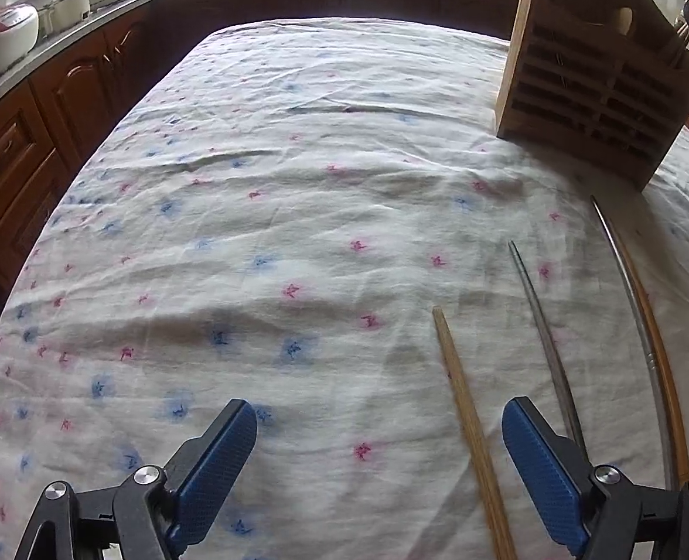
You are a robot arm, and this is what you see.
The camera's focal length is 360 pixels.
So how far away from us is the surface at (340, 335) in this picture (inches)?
5.7in
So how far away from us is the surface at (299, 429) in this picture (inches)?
4.8in
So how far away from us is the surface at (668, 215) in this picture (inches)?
8.1in
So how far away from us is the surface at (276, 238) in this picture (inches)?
6.9in
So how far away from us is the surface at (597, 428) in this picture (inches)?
4.6in
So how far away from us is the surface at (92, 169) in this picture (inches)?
8.8in
